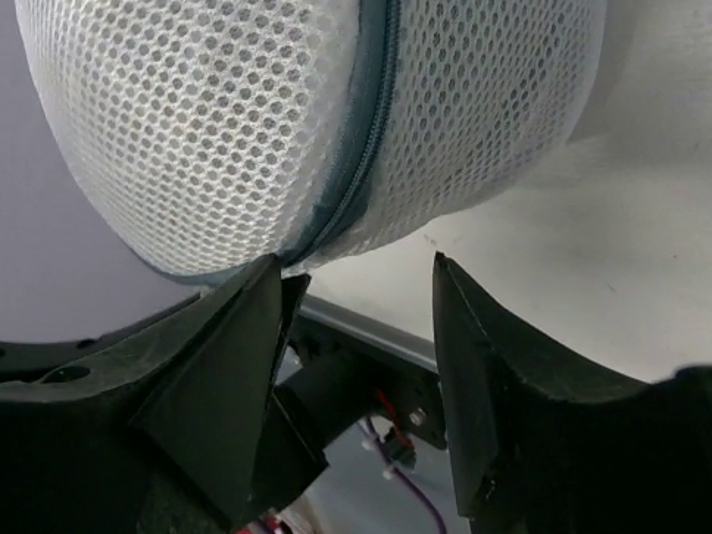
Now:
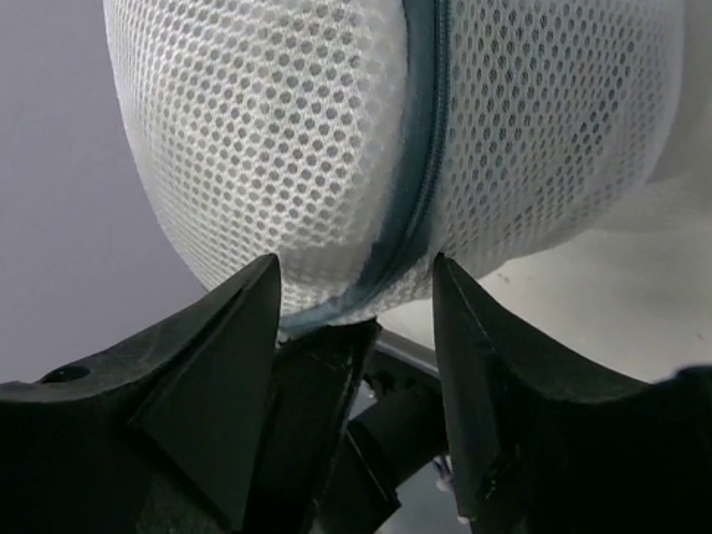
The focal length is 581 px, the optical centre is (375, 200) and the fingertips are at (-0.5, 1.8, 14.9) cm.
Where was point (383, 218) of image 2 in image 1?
[326, 178]
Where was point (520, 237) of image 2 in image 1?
[447, 198]
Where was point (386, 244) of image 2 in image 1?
[326, 205]
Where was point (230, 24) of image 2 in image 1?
out of view
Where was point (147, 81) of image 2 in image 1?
[65, 20]
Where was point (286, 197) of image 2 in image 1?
[223, 153]
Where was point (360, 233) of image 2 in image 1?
[301, 193]
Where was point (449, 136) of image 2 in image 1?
[394, 97]
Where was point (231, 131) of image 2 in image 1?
[165, 81]
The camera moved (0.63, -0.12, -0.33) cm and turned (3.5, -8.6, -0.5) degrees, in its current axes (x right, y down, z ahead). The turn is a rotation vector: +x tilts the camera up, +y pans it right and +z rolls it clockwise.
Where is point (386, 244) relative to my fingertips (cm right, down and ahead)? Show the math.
Same point in image 1: (326, 205)
Lens distortion: small
Without the rotation = (326, 205) rotated by (-3.5, 8.6, 0.5) degrees = (413, 241)
Disparity in x = 413 − 386 = 27 px
Pixels from centre = 413 − 375 = 38 px
Depth = (focal length × move right − pixels from centre × move ahead) / disparity = (581 × 0.63 − 38 × (-0.33)) / 27 = (366.03 − (-12.54)) / 27 = 378.57 / 27 = 14.0 cm
Right of the camera = (x − centre x) × depth / focal length = (386 − 375) × 14.0 / 581 = 0.3 cm
Down from the camera = (y − centre y) × depth / focal length = (244 − 200) × 14.0 / 581 = 1.1 cm
Offset = (right, down, depth) − fingertips = (0.3, 1.1, 14.0) − (-0.5, 1.8, 14.9) = (0.8, -0.7, -0.9) cm
Between the fingers? maybe
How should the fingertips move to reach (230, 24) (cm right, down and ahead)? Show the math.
Same point in image 1: out of view, so can't triangulate
Estimated depth ≈ 14.0 cm
Right of the camera = (x − centre x) × depth / focal length = (230 − 375) × 14.0 / 581 = -3.5 cm
Down from the camera = (y − centre y) × depth / focal length = (24 − 200) × 14.0 / 581 = -4.2 cm
Offset = (right, down, depth) − fingertips = (-3.5, -4.2, 14.0) − (-0.5, 1.8, 14.9) = (-3.0, -6.0, -0.9) cm
Between the fingers? no
